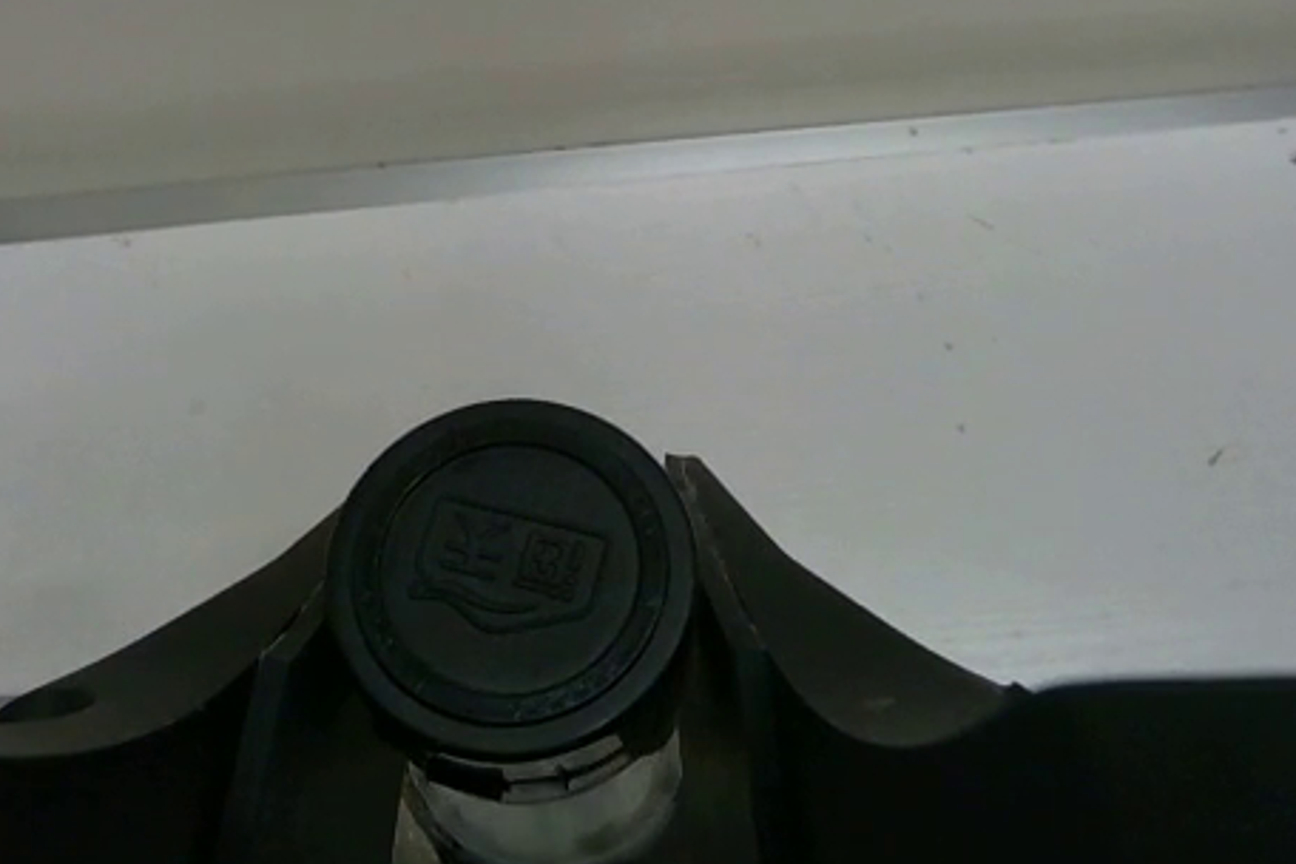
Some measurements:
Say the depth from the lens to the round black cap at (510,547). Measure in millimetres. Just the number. 98
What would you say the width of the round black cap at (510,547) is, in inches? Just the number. 1.2
